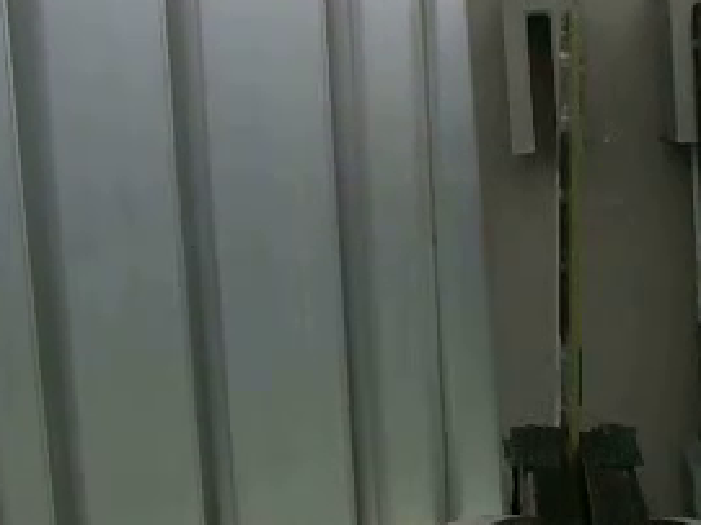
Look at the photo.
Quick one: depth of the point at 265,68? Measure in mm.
257 millimetres
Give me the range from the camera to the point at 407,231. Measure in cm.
25.9 centimetres
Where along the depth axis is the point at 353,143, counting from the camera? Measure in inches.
10.1 inches
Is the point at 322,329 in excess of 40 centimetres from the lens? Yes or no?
no
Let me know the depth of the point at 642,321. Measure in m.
0.242 metres
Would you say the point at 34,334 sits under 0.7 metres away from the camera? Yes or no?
yes
